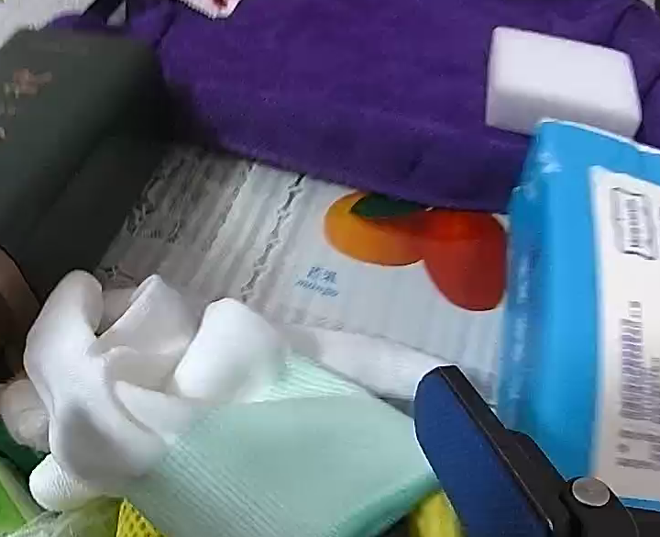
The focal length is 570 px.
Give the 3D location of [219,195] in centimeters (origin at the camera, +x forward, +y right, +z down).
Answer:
(24.4, -4.8, -3.2)

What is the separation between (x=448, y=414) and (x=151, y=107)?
0.175 meters

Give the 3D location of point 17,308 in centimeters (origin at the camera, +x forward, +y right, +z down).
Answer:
(16.4, -10.1, 1.5)

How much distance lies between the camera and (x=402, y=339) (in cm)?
21.4

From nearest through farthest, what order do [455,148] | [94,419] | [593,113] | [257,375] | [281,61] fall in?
[94,419] → [257,375] → [455,148] → [593,113] → [281,61]

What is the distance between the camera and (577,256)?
16.8cm

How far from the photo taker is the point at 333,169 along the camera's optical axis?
0.788 feet

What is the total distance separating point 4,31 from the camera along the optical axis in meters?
0.310

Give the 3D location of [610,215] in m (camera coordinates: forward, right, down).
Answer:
(0.177, 0.098, -0.015)

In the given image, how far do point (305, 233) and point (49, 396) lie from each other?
5.14 inches

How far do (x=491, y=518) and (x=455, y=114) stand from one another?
9.11 inches

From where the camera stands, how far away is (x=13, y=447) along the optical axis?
6.23 inches

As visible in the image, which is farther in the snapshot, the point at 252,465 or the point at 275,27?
the point at 275,27

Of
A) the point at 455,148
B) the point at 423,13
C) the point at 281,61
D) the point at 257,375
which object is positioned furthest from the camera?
the point at 423,13

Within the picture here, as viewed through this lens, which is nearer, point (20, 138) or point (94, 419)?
point (94, 419)

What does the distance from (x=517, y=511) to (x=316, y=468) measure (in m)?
0.067

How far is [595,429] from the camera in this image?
0.138 meters

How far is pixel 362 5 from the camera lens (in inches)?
13.25

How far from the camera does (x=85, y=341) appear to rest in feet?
0.453

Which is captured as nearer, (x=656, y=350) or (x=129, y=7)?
(x=656, y=350)

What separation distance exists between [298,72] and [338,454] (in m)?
0.214

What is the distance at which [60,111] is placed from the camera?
179 mm

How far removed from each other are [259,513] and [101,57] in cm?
17.6
